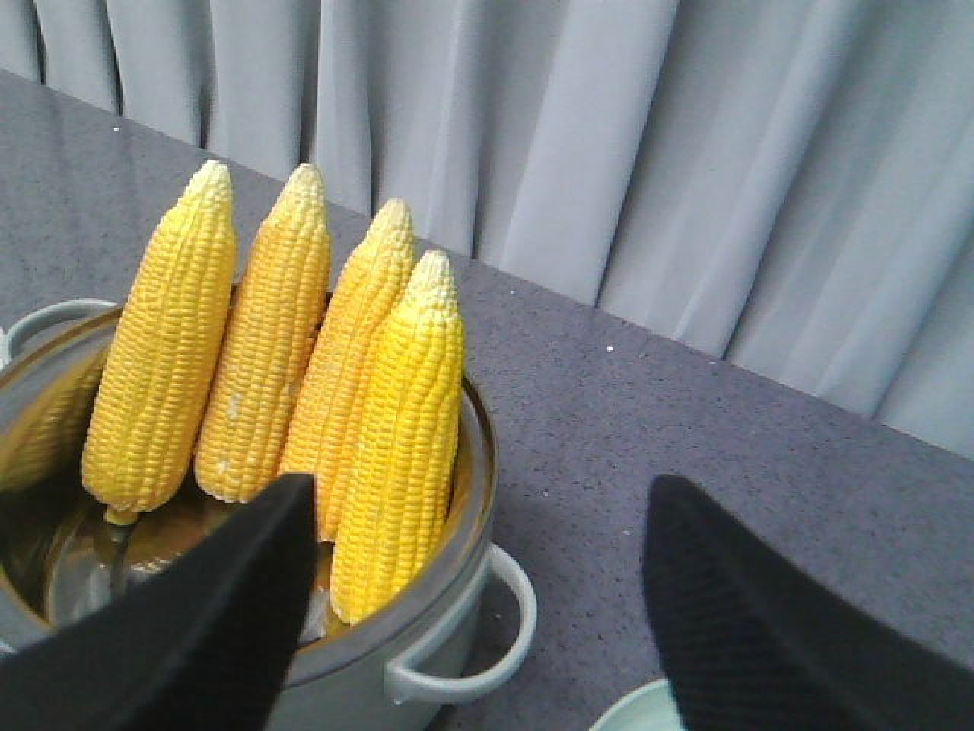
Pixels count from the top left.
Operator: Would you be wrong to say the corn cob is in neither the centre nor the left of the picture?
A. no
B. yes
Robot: B.
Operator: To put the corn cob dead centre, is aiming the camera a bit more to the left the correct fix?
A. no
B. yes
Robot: B.
